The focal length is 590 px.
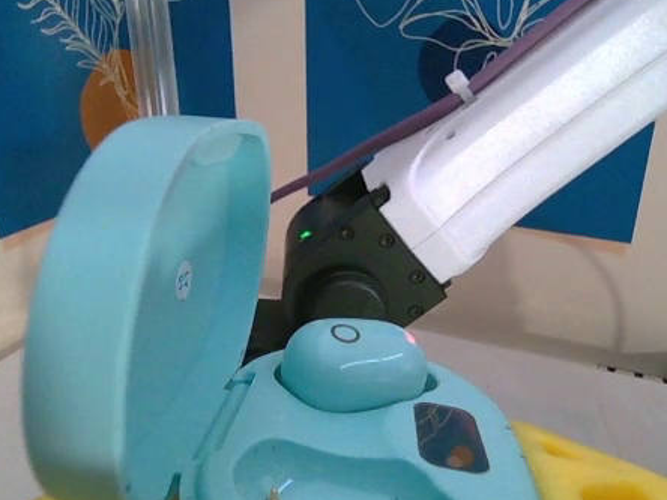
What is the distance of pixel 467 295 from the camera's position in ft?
2.55

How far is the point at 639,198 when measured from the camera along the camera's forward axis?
2.112ft

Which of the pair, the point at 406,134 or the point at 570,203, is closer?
the point at 406,134

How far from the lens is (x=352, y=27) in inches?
28.18

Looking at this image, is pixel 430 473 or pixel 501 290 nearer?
pixel 430 473

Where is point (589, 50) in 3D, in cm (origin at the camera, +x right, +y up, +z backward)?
(10.2, 8.0, -22.9)

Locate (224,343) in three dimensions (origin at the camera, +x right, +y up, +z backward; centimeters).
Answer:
(-1.7, -1.4, -9.2)

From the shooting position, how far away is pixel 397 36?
2.286 ft

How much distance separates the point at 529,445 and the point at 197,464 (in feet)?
0.14

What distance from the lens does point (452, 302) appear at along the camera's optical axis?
79.0 cm

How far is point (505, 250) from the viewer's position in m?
0.73

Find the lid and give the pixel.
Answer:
(131, 317)

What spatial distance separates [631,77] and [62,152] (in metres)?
0.69

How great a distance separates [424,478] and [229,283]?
1.72 inches

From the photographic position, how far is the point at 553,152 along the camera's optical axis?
24.1 centimetres

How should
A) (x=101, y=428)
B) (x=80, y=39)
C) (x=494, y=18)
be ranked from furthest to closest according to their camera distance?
1. (x=80, y=39)
2. (x=494, y=18)
3. (x=101, y=428)

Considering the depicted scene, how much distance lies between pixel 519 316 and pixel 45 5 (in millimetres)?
686

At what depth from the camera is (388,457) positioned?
0.07 metres
